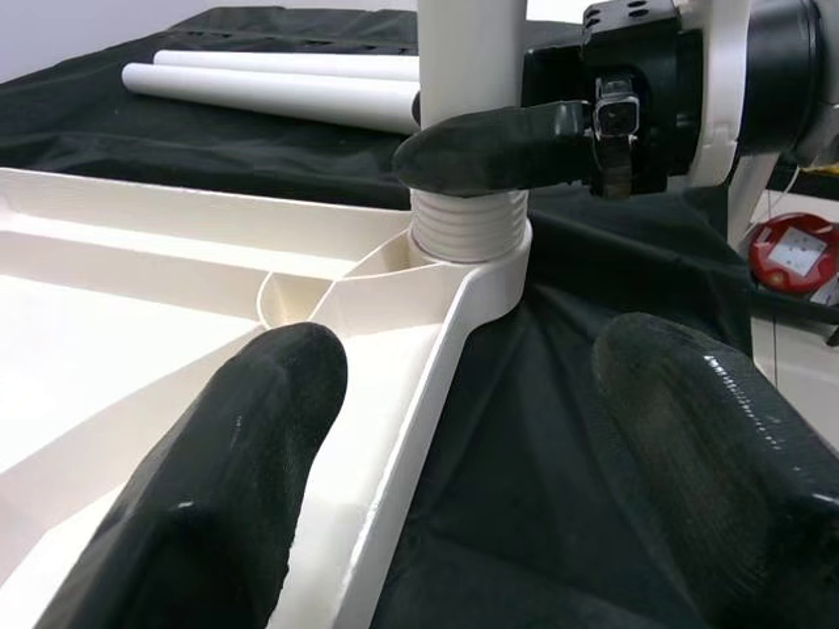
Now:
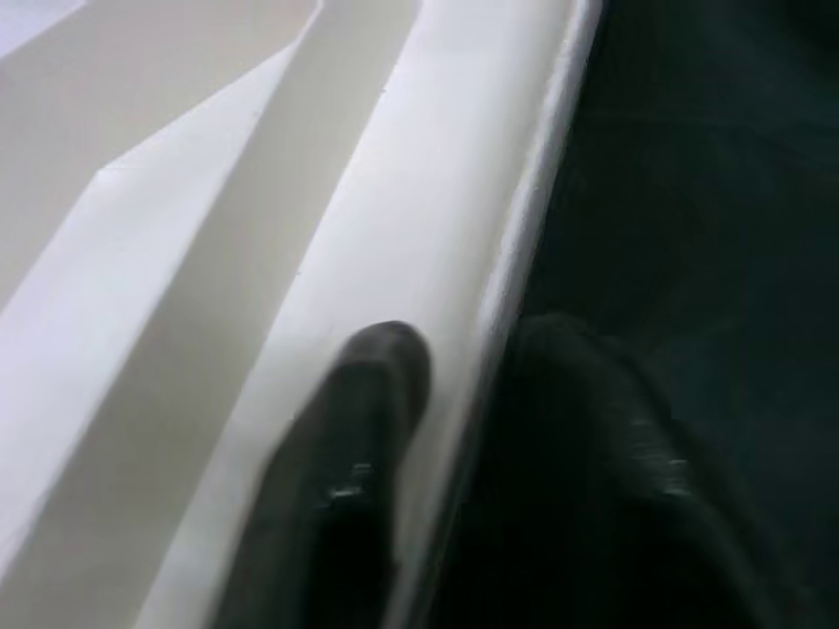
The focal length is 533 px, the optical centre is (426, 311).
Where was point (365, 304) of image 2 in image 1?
out of view
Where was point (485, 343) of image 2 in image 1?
out of view
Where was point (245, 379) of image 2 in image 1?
out of view
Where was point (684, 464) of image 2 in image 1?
on the gripper
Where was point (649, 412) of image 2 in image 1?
on the gripper
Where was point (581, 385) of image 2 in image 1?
on the gripper
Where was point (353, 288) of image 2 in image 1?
out of view
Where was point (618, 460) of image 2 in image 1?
on the gripper
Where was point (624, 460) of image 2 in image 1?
on the gripper
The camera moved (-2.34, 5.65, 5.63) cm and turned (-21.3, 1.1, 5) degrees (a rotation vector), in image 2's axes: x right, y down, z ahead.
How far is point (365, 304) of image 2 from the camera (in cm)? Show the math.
Same point in image 1: out of view, so can't triangulate
Depth by eye ≈ 13.9 cm
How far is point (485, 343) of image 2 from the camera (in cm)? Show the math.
Same point in image 1: out of view, so can't triangulate
Depth by eye ≈ 9.4 cm
